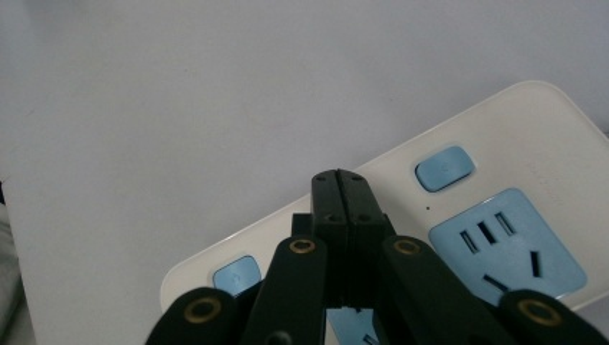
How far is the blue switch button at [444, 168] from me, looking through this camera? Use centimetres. roughly 10.8 cm
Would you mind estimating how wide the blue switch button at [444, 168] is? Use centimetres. roughly 1.2 cm
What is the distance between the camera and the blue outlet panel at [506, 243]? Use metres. roughly 0.098 m
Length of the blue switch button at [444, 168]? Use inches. roughly 0.7 in
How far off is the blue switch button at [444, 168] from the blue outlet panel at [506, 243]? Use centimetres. roughly 3.0 cm
